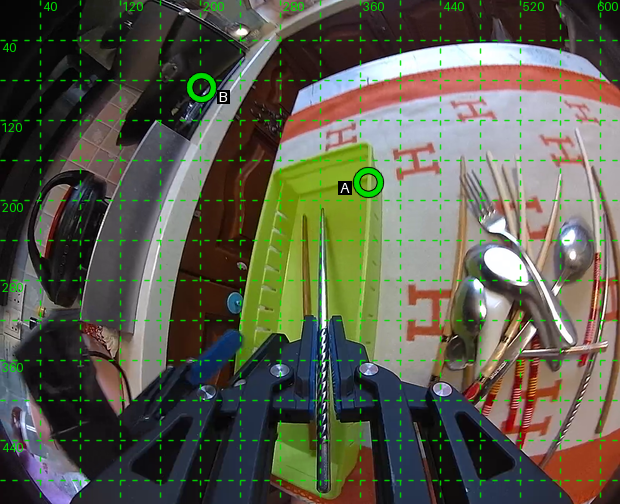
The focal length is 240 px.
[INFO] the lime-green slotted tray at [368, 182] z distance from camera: 0.176 metres
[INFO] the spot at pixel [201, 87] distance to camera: 0.505 metres
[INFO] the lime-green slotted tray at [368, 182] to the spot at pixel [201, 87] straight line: 0.707 metres
